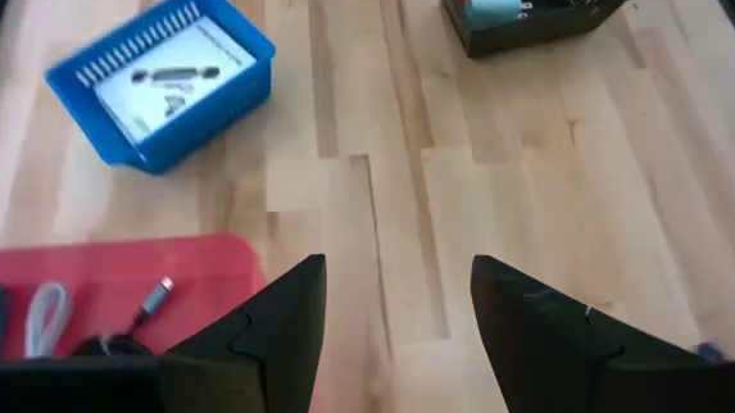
> What's the z-distance of the spot at (361, 27) from the camera?
(A) 404mm
(B) 211mm
(A)
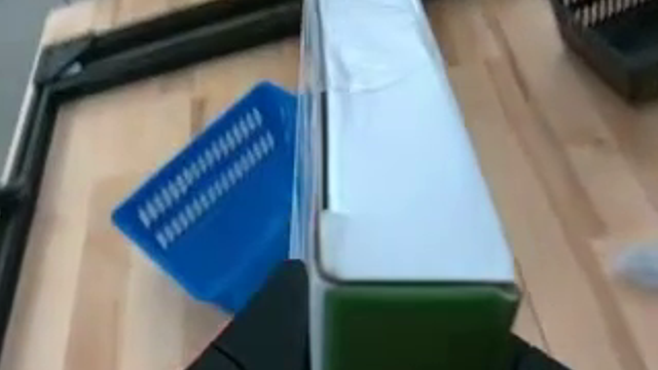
> What's the z-distance of the spot at (177, 122) from the camera?
(A) 845mm
(B) 573mm
(B)
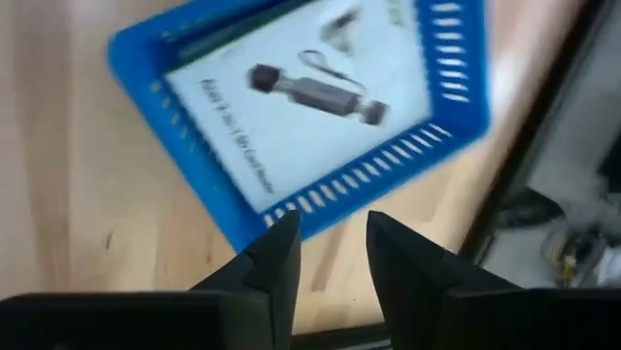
> What's the z-distance of the spot at (457, 18) from the camera?
(A) 152mm
(B) 108mm
(A)
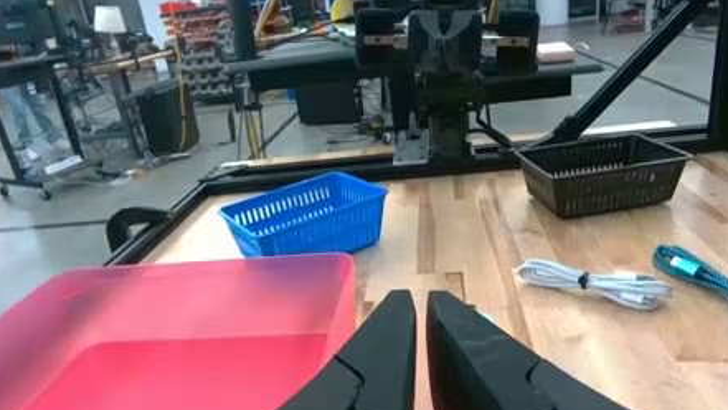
> What's the z-distance of the spot at (642, 147) from the camera?
(A) 324mm
(B) 464mm
(C) 665mm
(D) 226mm
(C)
